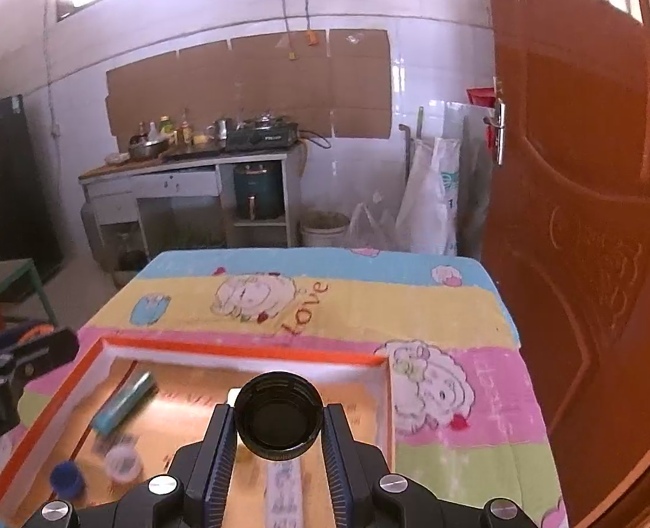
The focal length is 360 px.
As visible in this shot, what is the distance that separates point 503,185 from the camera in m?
0.907

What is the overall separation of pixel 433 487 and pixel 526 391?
0.150 m

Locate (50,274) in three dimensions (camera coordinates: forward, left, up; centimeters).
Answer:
(224.8, 210.9, -0.3)

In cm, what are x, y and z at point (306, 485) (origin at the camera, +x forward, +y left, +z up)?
(22.4, 1.0, -15.5)

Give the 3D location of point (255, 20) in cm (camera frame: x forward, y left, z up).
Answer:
(176.0, 34.5, 144.6)

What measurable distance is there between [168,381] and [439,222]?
1306mm

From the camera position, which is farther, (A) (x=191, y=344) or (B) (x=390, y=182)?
(B) (x=390, y=182)

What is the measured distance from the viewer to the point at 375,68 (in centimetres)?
185.1

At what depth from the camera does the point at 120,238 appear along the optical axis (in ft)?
6.431

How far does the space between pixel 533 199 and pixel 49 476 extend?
0.945m

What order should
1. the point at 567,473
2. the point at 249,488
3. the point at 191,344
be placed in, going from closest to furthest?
the point at 249,488
the point at 191,344
the point at 567,473

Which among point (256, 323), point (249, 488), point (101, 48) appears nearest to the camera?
point (249, 488)

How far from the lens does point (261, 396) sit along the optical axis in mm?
116

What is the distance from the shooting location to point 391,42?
5.823 feet

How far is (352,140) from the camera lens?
201.0 centimetres

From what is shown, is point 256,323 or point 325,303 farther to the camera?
point 325,303

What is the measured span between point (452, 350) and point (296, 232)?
5.228 ft

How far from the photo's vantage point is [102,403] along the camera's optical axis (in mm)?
281

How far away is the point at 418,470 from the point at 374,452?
18.6 centimetres

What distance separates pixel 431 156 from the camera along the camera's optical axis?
1.386m

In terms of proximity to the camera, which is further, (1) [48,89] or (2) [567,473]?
(1) [48,89]

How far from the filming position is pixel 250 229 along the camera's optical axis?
6.148 feet

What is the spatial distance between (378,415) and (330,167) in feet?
6.316
